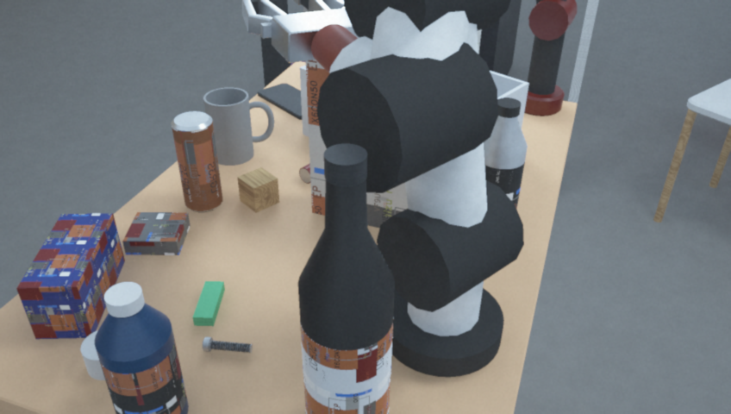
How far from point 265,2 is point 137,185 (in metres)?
1.951

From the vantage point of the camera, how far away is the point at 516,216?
640 mm

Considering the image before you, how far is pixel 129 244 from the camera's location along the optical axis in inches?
32.44

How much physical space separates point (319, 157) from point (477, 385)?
361mm

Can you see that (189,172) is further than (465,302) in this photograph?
Yes

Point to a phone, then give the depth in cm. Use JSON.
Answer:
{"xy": [284, 98], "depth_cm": 120.9}

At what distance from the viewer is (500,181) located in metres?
0.815

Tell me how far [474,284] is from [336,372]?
0.585 ft

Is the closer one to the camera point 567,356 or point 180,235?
point 180,235

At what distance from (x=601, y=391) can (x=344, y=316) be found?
1403 millimetres

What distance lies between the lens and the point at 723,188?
2.493 metres

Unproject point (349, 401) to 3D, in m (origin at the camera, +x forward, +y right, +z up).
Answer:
(0.533, -0.013, -0.159)

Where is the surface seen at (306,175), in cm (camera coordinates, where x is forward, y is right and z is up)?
(97.3, -8.8, 4.7)

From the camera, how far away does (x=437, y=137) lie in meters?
0.488

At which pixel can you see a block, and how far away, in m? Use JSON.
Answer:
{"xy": [209, 304], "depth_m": 0.741}

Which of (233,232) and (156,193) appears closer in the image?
(233,232)

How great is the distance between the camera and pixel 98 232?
0.749 meters

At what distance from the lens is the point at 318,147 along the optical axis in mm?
852

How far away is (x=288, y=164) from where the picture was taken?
3.372 feet

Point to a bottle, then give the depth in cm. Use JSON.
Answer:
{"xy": [346, 299], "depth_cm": 47.8}
